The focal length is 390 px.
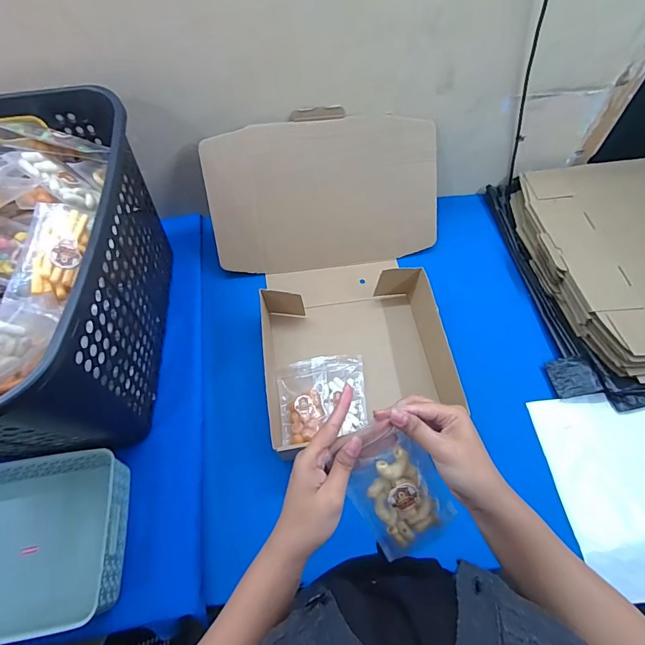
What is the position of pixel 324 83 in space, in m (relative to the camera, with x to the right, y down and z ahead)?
(0.004, -0.449, 0.735)

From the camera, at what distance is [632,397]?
2.332 feet

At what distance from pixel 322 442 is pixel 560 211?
80.7cm

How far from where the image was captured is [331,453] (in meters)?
0.383

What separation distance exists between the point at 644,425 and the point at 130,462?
0.909 metres

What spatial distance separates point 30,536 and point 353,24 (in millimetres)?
1086

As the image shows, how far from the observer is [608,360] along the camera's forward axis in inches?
28.49

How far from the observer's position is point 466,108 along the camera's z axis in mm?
792

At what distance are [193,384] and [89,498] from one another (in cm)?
23.9

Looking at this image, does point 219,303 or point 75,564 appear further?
point 219,303

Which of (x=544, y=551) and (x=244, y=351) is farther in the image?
(x=244, y=351)

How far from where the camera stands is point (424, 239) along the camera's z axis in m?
0.874

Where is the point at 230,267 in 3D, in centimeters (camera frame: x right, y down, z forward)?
(-19.9, -11.9, 84.9)

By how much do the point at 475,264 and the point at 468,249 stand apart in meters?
0.041

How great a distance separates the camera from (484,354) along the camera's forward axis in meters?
0.796

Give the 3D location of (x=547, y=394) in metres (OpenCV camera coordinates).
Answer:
(0.421, 0.135, 0.730)

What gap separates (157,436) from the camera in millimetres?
690

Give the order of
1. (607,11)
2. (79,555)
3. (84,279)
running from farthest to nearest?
1. (607,11)
2. (79,555)
3. (84,279)

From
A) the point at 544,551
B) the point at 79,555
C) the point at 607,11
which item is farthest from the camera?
the point at 607,11

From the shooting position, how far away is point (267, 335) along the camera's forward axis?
2.587 ft

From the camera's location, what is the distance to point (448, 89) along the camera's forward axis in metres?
0.760

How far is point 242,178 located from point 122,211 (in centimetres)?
27.8

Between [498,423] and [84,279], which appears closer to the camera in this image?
[84,279]
